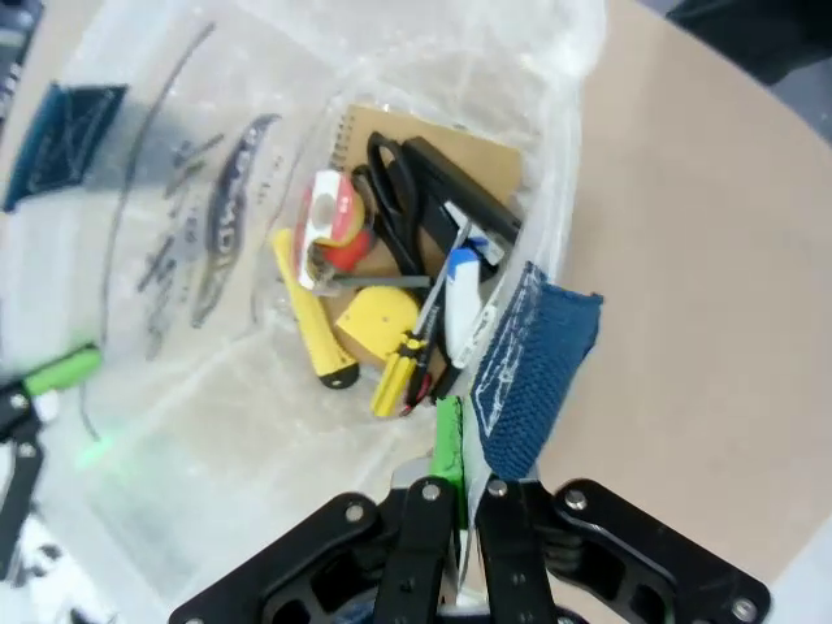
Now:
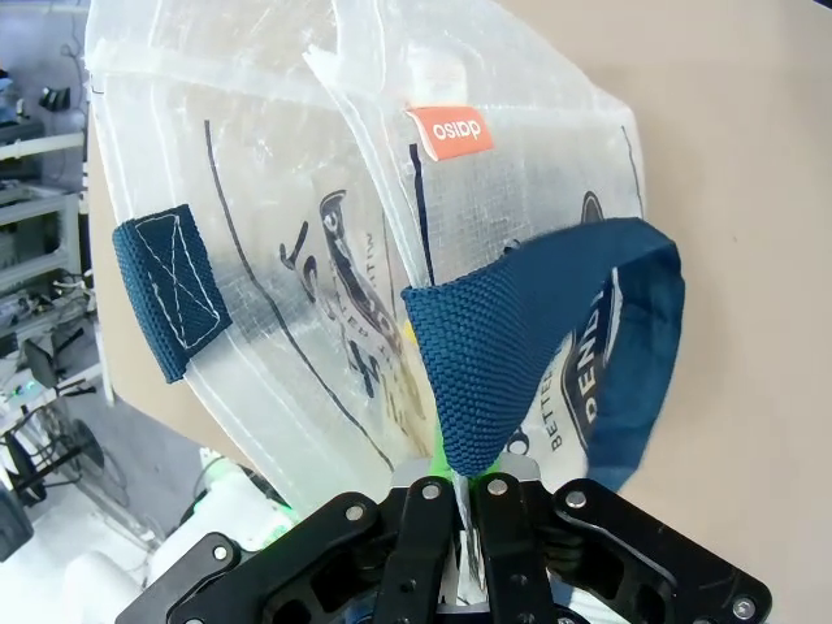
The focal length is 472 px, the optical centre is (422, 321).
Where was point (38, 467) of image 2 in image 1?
out of view
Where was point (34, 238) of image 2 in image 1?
out of view
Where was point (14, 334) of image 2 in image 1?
out of view
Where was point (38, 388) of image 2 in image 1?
out of view
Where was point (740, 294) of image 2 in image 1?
[590, 281]
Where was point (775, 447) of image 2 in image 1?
[603, 437]
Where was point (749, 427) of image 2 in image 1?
[580, 409]
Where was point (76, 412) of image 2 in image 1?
out of view
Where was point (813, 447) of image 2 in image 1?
[642, 447]
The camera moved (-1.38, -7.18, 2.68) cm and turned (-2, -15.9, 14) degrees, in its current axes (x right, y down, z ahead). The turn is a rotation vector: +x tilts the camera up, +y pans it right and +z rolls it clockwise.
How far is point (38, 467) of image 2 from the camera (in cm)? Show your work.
In image 1: out of view, so can't triangulate
Estimated depth ~ 221.4 cm
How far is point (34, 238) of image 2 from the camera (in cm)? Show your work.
In image 1: out of view, so can't triangulate
Estimated depth ~ 159.8 cm
